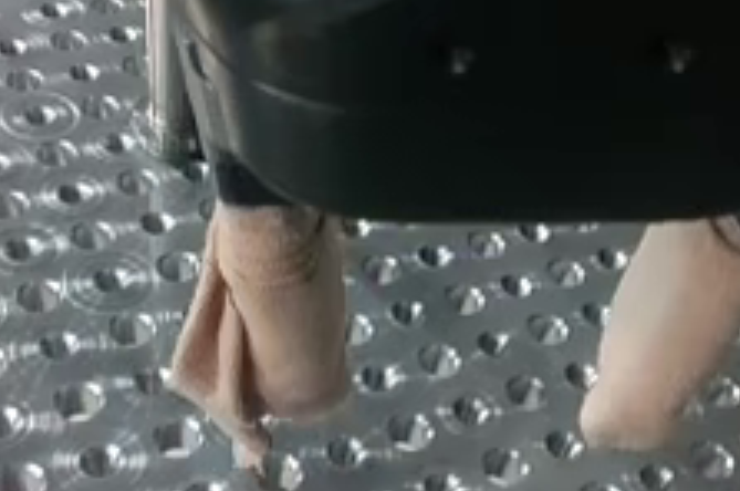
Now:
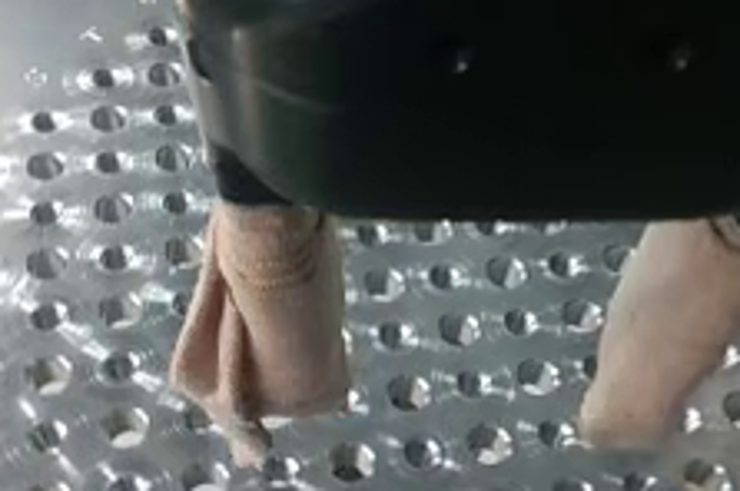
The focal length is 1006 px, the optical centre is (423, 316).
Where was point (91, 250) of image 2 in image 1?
out of view
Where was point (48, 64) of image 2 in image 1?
out of view
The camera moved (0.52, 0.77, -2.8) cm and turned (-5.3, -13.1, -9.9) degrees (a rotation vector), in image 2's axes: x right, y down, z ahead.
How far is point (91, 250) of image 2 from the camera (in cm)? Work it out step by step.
In image 1: out of view, so can't triangulate
Estimated depth: about 22.1 cm
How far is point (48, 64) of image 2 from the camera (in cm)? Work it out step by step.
In image 1: out of view, so can't triangulate
Estimated depth: about 25.2 cm
